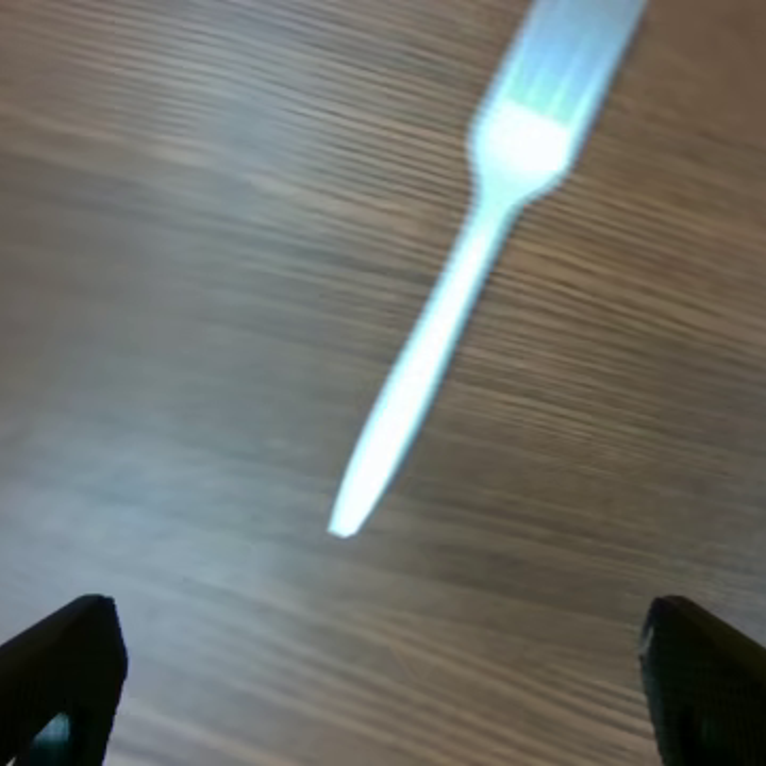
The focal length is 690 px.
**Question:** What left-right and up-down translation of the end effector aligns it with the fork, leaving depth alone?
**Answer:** 4.3 centimetres right, 5.8 centimetres up

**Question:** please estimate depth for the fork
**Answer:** 19.2 centimetres

